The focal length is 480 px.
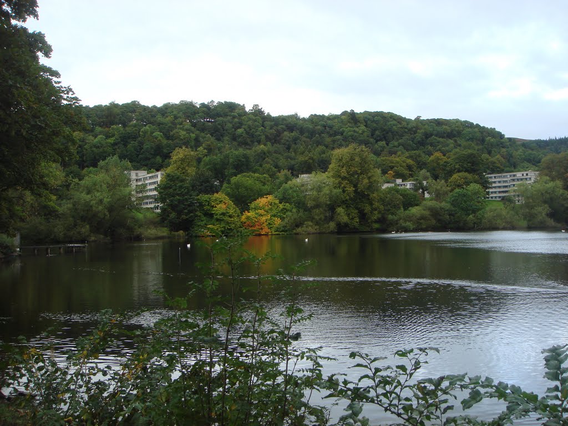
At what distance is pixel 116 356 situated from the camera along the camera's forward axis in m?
10.3

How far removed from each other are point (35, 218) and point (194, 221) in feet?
83.2

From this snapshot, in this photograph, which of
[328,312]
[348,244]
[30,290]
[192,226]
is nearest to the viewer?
[328,312]

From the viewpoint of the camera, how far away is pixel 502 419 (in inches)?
146

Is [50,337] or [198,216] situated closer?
[50,337]

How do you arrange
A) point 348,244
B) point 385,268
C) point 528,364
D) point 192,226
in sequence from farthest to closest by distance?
point 192,226 > point 348,244 > point 385,268 > point 528,364

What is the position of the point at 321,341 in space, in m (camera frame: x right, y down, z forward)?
(0.93, 3.18, 11.79)

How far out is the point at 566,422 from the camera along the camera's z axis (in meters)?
3.25

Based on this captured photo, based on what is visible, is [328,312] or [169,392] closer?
[169,392]

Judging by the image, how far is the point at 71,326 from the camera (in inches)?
539

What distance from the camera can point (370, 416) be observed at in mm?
7348

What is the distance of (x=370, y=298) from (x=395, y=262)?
1345cm

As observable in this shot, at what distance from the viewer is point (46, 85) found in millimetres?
12719

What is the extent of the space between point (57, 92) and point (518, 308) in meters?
16.3

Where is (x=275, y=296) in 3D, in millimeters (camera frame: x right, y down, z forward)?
(-307, 3187, 18172)

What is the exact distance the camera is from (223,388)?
4.20 metres

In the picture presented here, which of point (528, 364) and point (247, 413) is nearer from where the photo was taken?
point (247, 413)

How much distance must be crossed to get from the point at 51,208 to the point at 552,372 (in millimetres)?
39900

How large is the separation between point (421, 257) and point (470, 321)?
20.1 m

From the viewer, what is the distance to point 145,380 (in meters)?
5.02

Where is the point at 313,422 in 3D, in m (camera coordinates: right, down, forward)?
(0.43, 3.02, 6.84)

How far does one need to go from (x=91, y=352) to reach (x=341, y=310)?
1064cm

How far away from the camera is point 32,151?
1180 cm
